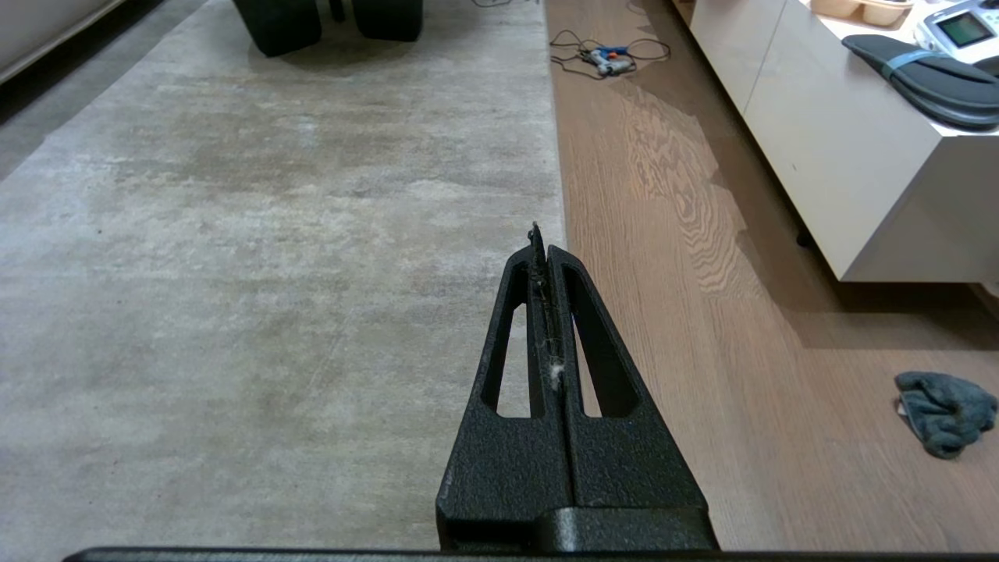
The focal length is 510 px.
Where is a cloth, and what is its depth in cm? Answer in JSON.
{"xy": [943, 410], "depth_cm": 78.3}
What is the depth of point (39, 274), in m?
1.05
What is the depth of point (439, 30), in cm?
188.5
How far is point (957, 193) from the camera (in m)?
0.75
